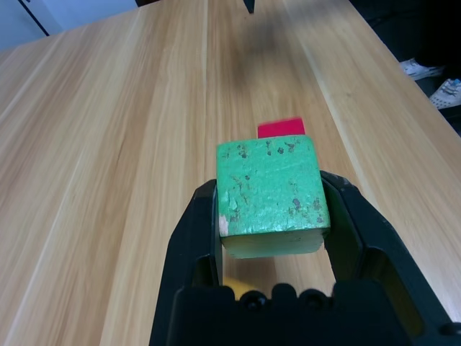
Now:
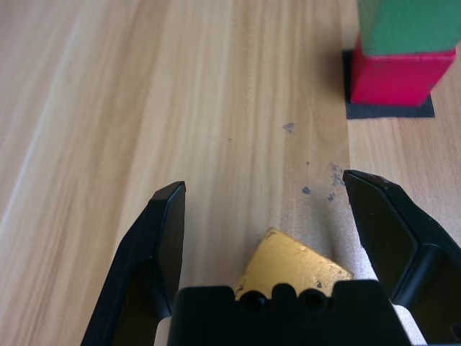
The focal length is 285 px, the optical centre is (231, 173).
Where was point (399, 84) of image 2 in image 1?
hidden
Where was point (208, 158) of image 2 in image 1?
hidden
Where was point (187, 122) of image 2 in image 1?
[158, 216]
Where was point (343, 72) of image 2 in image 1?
hidden
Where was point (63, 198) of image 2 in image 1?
[66, 287]
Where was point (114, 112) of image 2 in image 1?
[105, 217]
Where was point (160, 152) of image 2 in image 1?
[139, 241]
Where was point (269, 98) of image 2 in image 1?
hidden
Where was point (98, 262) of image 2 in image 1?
[92, 333]
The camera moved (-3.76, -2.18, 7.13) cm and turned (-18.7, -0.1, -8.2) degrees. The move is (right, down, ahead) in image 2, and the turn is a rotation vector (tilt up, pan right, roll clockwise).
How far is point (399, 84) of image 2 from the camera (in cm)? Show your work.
Match in image 1: hidden, so can't triangulate
Estimated depth ≈ 15.4 cm
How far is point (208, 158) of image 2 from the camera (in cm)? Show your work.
Match in image 1: hidden, so can't triangulate
Estimated depth ≈ 18.1 cm
